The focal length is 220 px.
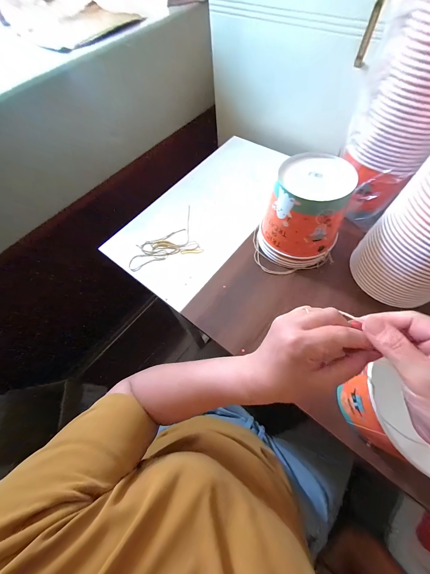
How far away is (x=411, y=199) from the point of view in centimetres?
35.4

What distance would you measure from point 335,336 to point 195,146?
3.246ft

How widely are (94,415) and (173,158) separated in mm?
937

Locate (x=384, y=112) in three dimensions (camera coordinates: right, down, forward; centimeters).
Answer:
(28.8, -29.6, 37.8)

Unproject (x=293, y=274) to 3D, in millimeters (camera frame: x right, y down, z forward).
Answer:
(174, -27, 494)

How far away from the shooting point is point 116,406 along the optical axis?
0.874 ft

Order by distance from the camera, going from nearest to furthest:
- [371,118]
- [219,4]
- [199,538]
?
1. [199,538]
2. [371,118]
3. [219,4]

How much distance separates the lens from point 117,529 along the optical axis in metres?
0.164

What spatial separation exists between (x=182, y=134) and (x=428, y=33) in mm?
755

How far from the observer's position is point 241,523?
0.212 metres

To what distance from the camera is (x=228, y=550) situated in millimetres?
188

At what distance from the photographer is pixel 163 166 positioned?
0.906 metres

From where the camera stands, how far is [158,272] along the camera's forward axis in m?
0.514

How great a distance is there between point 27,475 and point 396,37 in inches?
26.24

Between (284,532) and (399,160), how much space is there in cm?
56.7

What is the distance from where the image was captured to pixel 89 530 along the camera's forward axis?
0.520 ft

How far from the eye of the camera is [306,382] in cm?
20.2

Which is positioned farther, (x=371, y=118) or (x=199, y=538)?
(x=371, y=118)

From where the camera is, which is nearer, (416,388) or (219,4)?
(416,388)

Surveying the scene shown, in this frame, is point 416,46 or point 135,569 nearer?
point 135,569

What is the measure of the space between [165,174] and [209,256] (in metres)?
0.599

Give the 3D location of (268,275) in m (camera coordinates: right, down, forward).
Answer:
(0.117, -0.024, 0.488)

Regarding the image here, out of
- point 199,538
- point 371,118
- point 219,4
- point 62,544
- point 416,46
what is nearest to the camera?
point 62,544
